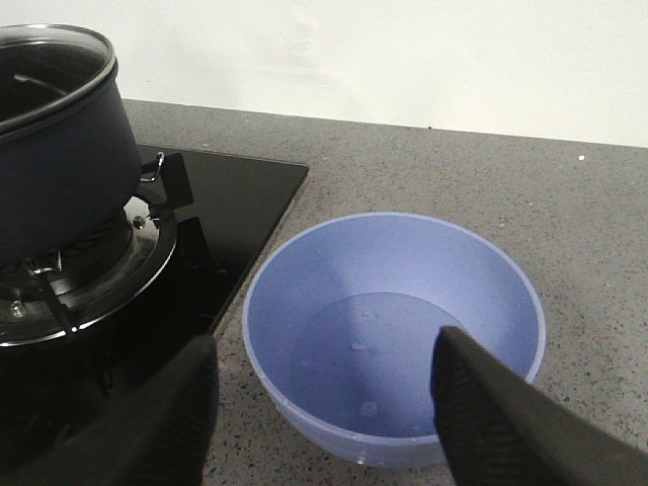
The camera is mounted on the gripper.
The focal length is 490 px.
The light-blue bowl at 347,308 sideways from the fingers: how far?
0.015 meters right
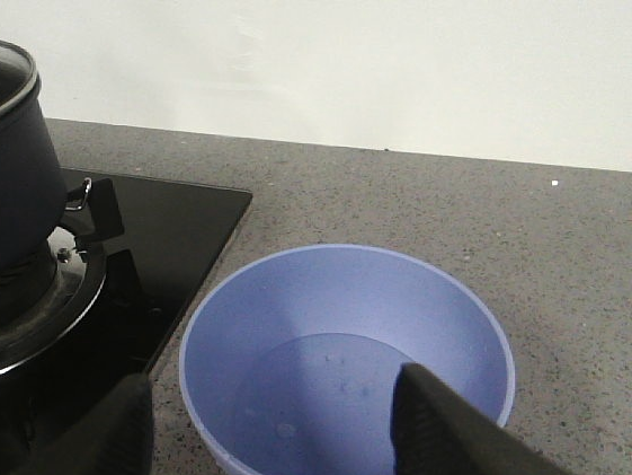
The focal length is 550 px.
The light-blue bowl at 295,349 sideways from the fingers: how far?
0.014 meters right
